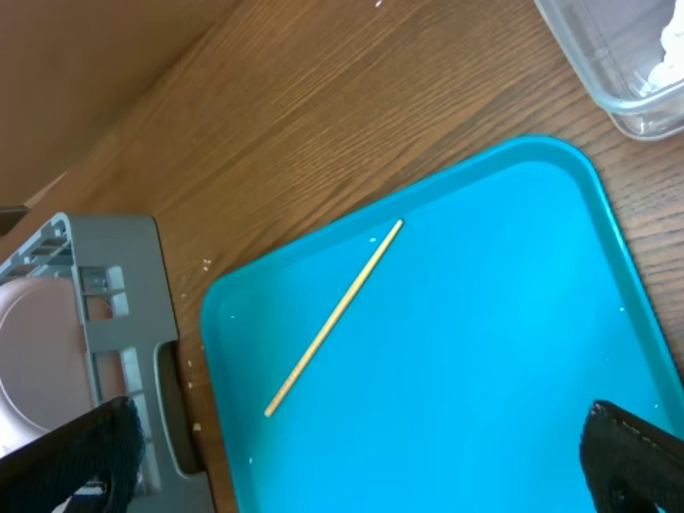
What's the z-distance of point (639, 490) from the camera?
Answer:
That's 8 centimetres.
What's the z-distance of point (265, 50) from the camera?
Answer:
That's 49 centimetres.
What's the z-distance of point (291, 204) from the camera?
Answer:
That's 46 centimetres.
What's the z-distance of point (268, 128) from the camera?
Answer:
That's 48 centimetres.
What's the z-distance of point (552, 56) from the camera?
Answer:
That's 32 centimetres.
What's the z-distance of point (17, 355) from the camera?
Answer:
That's 43 centimetres.
